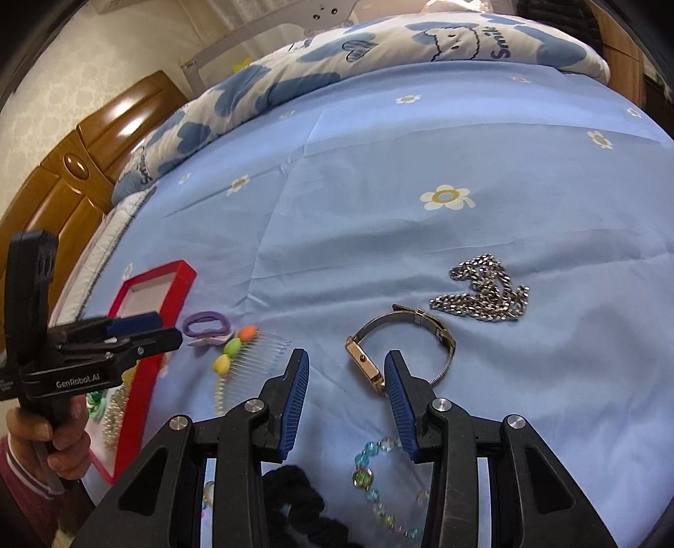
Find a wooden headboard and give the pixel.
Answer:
(84, 169)

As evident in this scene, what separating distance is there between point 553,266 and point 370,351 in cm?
15.0

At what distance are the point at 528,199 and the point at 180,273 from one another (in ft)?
1.245

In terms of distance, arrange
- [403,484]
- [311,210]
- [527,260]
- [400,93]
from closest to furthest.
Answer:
[403,484]
[527,260]
[311,210]
[400,93]

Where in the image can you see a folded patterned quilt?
(379, 47)

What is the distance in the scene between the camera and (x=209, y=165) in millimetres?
542

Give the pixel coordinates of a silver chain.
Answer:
[485, 291]

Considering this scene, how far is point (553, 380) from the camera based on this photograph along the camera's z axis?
0.108m

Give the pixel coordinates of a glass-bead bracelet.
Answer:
(375, 485)

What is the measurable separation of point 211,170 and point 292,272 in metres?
0.465

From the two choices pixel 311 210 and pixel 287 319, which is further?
pixel 311 210

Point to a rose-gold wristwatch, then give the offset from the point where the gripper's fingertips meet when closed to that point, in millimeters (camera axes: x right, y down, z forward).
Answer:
(363, 363), offset (10, 5, 13)

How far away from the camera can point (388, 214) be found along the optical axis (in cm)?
22.5

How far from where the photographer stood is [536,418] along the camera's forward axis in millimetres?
101

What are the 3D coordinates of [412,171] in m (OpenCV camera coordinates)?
(0.074, -0.125, 0.249)

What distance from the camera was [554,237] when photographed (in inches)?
6.05

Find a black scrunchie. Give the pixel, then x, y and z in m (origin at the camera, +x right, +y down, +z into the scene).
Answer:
(295, 502), at (-0.025, 0.114, 0.103)

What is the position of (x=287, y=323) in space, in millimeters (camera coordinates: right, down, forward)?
(-43, 27, 200)

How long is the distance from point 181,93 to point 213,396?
1.904 m

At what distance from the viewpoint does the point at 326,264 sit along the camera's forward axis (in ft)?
0.715

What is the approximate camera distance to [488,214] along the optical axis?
18.9 centimetres

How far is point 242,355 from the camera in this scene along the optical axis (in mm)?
193

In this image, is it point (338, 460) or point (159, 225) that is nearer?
point (338, 460)
